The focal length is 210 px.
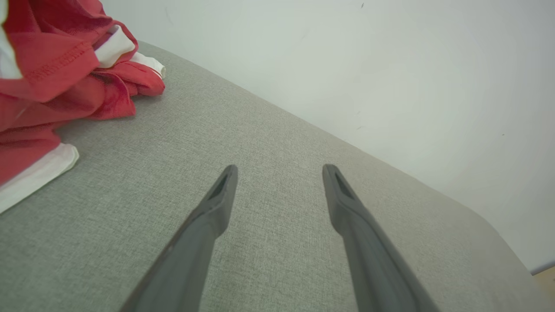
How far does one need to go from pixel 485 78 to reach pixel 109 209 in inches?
32.54

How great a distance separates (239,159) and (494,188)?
0.947 metres

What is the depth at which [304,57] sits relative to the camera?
0.565m

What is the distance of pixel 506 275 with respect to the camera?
350mm

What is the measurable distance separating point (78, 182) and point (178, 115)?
0.428 feet

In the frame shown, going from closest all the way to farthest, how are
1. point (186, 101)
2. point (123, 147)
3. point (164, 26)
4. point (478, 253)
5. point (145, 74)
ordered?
point (123, 147) < point (145, 74) < point (186, 101) < point (478, 253) < point (164, 26)

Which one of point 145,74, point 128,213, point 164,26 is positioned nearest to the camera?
point 128,213

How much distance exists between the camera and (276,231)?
8.12 inches

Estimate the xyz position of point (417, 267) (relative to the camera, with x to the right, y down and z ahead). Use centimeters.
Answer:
(17.6, 13.0, 26.1)

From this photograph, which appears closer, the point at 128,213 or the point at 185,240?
the point at 185,240

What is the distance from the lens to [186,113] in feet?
0.878

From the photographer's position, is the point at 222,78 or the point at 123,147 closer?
the point at 123,147

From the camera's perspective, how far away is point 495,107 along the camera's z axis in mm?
572

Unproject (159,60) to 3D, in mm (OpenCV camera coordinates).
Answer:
(-211, -186, 363)

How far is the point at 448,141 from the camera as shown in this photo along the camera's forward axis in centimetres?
64.7

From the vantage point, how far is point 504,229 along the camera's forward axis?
813mm

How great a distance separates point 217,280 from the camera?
0.157 meters

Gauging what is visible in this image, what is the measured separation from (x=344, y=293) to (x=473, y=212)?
0.541 metres

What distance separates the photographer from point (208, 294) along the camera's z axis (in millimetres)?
147

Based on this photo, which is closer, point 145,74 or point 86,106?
point 86,106

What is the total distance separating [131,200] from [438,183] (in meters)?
0.895

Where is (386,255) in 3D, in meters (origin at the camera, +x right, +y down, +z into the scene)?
(0.032, 0.027, 0.062)

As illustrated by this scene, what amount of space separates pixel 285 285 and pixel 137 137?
20.1cm
